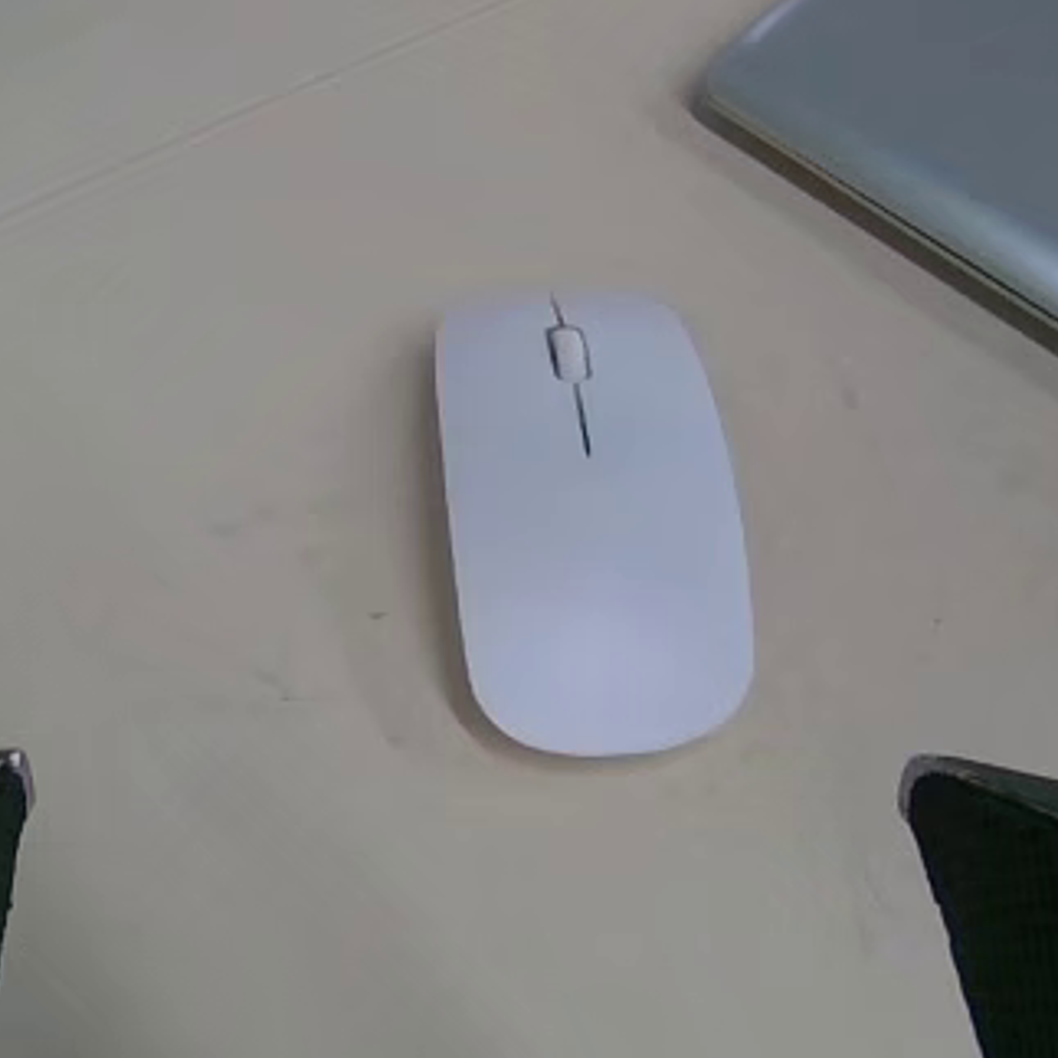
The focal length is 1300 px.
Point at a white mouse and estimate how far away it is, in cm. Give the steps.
Pixel: (597, 548)
Opposite edges: (454, 539), (738, 509)
Apparent size = sqrt((738 - 454)**2 + (539 - 509)**2) = 286 px
Actual size ~ 5.5 cm
Depth = focal length * actual size / apparent size = 1300 * 5.5 / 286 = 25.0 cm
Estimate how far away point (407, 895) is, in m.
0.23
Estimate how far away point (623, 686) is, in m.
0.24
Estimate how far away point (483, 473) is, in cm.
25.9
